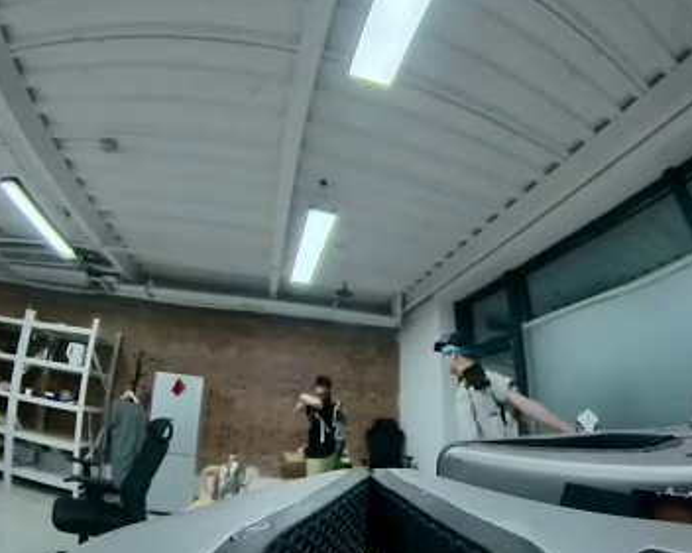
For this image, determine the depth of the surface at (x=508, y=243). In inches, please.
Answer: ~93.3 in.
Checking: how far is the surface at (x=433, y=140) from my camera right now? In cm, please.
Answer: ~185.8 cm.
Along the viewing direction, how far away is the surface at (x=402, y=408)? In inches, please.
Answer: ~147.7 in.
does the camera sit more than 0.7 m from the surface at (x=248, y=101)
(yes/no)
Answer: Yes.
